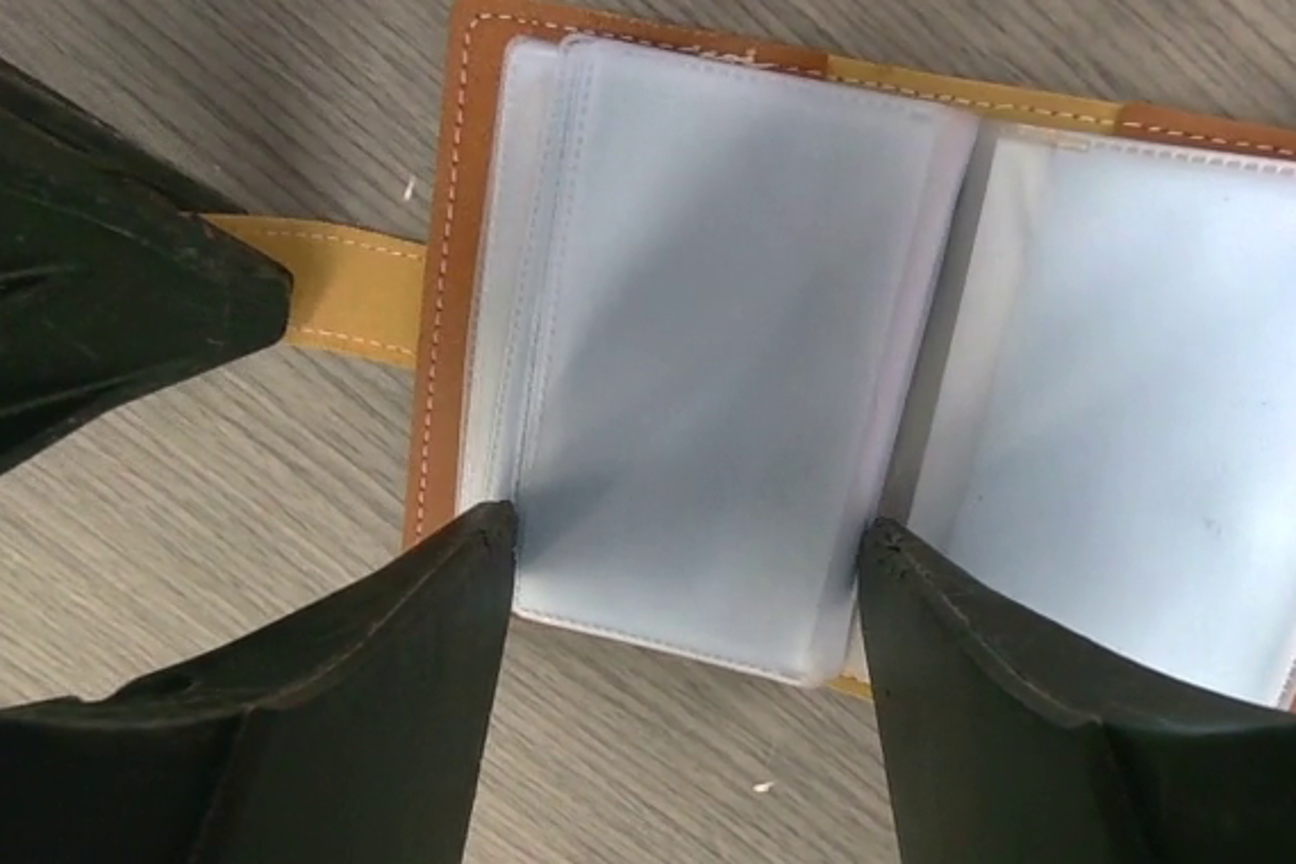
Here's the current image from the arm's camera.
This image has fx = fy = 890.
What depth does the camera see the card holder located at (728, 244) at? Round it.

Looks like 13 cm.

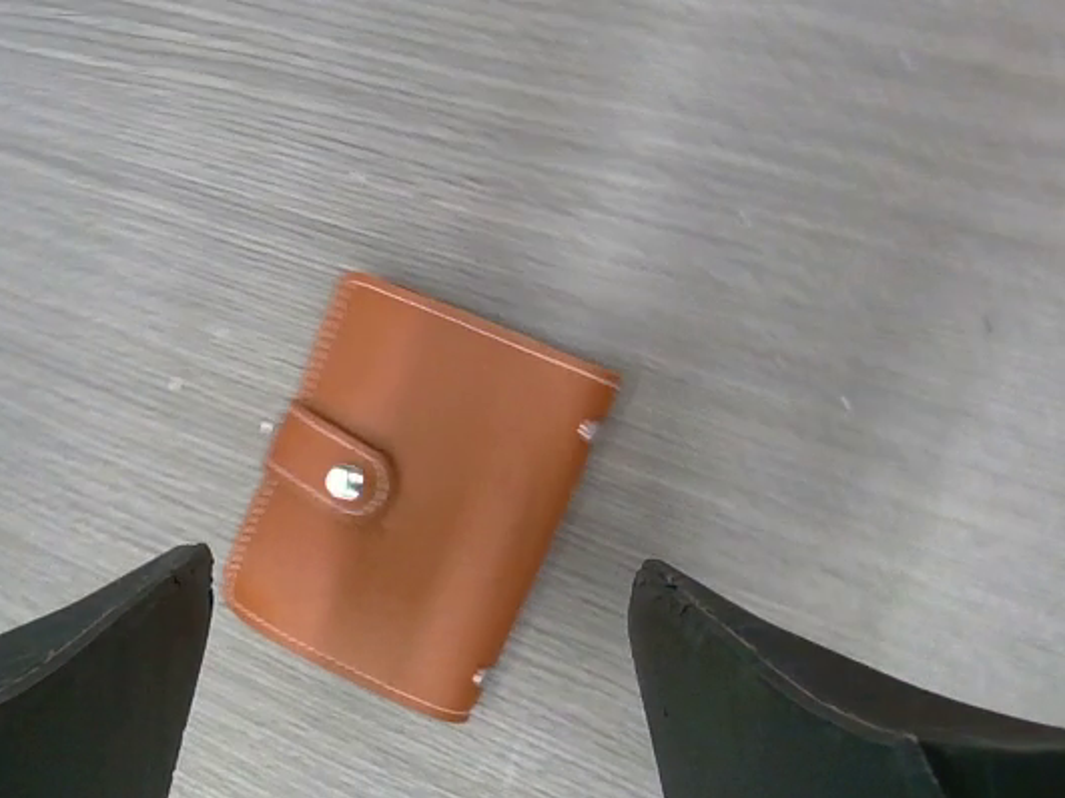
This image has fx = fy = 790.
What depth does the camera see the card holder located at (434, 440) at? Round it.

Looks like 21 cm.

